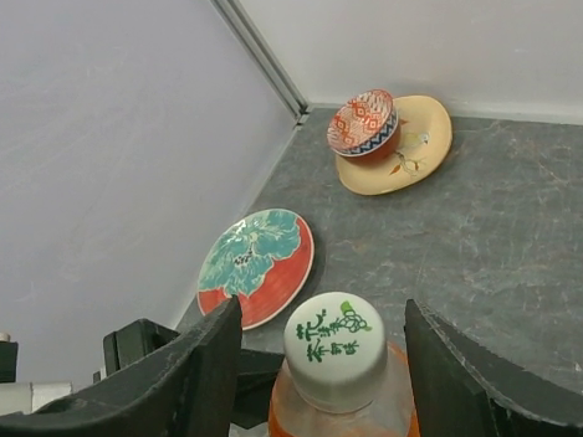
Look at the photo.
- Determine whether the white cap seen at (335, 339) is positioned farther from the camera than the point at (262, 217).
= No.
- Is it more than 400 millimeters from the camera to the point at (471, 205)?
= Yes.
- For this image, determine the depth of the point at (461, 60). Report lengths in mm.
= 708
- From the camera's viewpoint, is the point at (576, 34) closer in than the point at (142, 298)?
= Yes.
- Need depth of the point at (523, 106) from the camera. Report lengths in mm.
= 705
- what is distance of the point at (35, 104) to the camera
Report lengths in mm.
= 689
